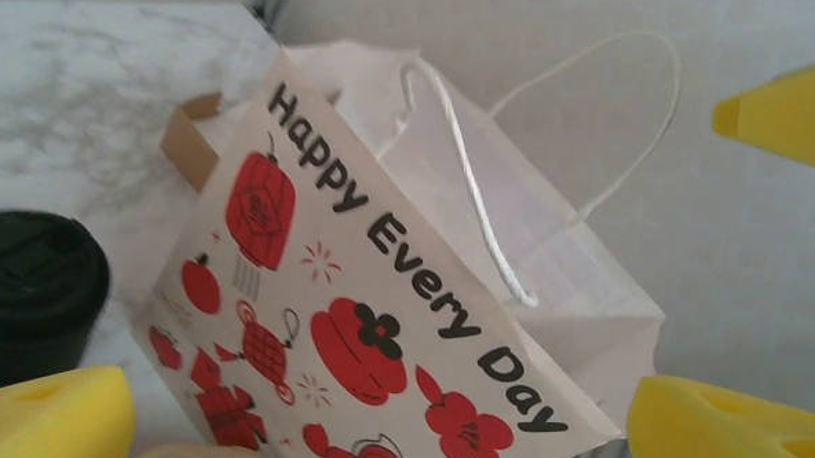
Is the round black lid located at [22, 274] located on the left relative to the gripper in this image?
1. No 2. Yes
2. Yes
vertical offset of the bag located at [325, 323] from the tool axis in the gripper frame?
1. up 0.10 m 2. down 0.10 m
2. down 0.10 m
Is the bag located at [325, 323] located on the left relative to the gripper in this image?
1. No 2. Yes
2. Yes
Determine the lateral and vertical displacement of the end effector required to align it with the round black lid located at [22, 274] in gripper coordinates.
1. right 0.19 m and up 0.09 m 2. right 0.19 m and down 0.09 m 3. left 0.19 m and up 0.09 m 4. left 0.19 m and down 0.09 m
4. left 0.19 m and down 0.09 m
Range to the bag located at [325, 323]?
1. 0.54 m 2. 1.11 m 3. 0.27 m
3. 0.27 m
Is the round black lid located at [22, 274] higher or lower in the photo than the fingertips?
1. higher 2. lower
1. higher
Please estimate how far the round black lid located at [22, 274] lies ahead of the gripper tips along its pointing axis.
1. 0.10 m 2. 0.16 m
2. 0.16 m
